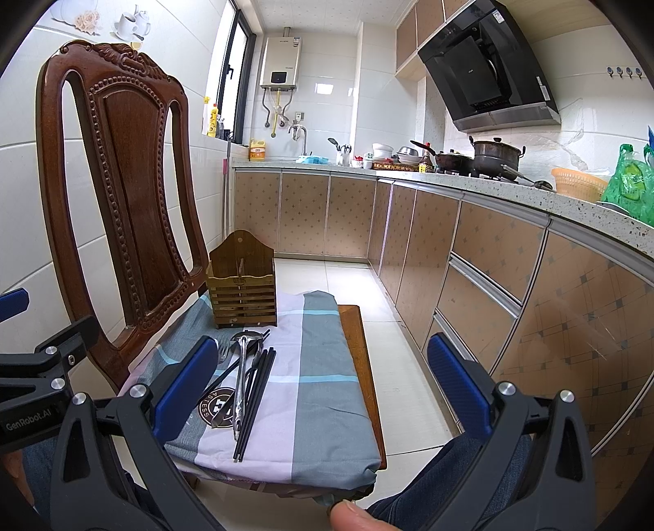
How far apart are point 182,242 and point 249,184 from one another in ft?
3.026

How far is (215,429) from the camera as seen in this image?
0.272 metres

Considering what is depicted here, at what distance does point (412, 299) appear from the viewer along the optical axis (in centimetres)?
116.2

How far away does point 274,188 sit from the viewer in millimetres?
1878

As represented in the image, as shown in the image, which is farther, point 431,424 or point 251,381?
point 431,424

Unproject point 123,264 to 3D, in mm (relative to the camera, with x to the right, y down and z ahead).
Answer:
(-320, 0, 308)

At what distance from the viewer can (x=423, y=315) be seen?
1018 millimetres

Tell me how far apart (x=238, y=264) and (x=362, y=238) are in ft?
5.374

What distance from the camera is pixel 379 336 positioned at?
3.993 feet

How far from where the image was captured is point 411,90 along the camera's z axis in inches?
69.43

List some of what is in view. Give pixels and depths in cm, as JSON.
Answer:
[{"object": "wooden slatted utensil holder", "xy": [242, 286], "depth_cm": 47.6}, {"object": "metal ladle", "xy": [244, 368], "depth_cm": 38.9}]

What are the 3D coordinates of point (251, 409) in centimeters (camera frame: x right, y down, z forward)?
(-10.6, 21.1, 31.4)

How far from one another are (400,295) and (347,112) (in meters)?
1.796

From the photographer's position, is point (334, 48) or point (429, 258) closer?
point (429, 258)

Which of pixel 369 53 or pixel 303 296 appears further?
pixel 369 53

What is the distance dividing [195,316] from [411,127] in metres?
2.197

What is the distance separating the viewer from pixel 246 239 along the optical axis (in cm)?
50.9

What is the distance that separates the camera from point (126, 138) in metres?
0.290
